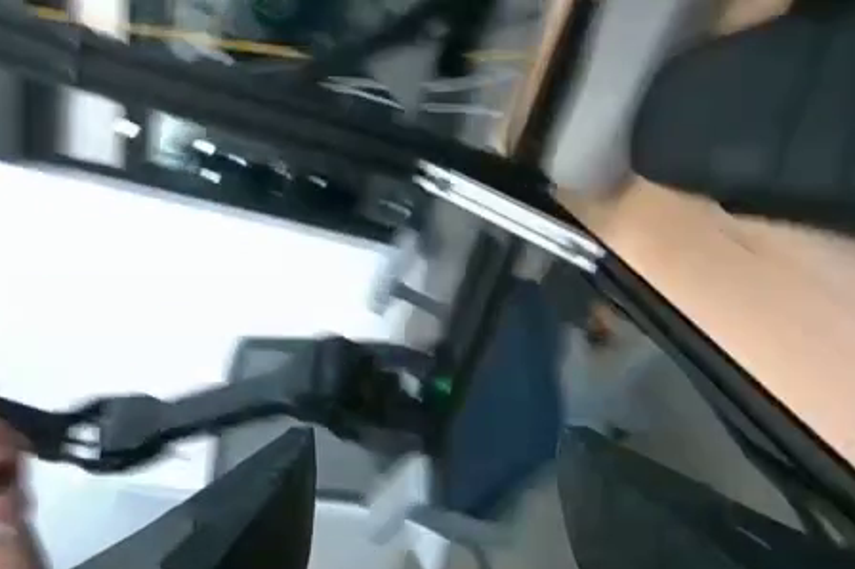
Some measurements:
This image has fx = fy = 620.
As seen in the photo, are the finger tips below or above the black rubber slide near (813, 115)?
Below
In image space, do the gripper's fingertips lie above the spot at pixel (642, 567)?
Yes
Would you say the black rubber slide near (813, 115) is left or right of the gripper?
Right
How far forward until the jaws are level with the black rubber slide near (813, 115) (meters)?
0.122 meters
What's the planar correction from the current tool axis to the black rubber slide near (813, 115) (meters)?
Right 0.133 meters, then up 0.056 meters
